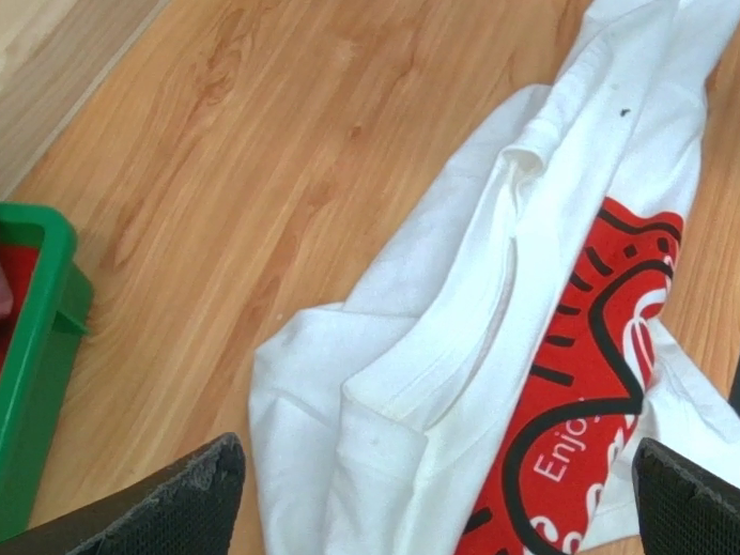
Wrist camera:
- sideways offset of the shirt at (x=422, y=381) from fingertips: Left 0.8 cm.
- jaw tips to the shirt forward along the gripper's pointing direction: 12.0 cm.
